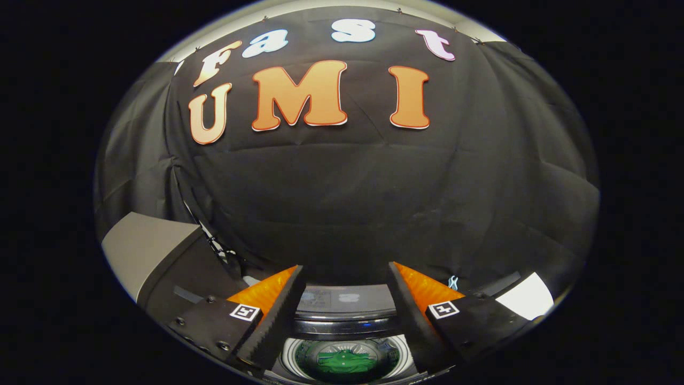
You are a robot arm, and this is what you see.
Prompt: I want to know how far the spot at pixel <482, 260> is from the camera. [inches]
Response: 31.2 inches

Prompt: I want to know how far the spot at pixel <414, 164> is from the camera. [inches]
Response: 25.1 inches

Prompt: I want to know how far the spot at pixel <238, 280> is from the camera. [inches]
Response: 38.3 inches

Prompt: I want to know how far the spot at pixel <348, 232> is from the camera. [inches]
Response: 30.5 inches

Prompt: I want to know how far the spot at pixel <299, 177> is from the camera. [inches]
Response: 26.8 inches

